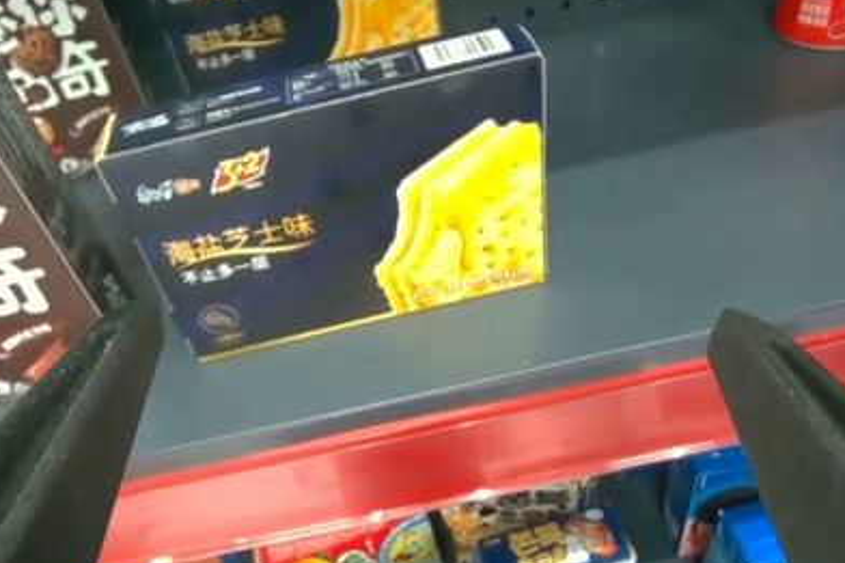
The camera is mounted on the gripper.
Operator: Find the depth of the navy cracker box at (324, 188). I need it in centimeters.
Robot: 26.7 cm
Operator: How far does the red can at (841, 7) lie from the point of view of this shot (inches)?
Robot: 15.0 in
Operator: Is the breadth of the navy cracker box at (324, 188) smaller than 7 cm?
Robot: no
